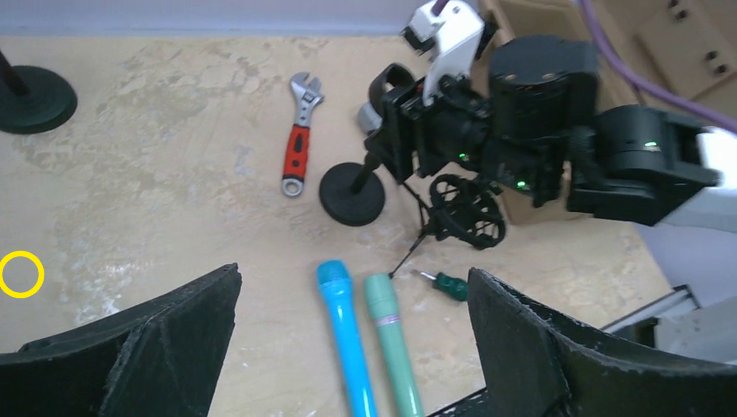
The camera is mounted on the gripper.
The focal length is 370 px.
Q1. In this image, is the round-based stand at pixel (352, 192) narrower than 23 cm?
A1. Yep.

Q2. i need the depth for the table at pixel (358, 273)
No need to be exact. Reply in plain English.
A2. Approximately 56 cm.

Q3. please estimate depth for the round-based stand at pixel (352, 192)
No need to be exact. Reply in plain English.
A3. Roughly 60 cm from the viewpoint.

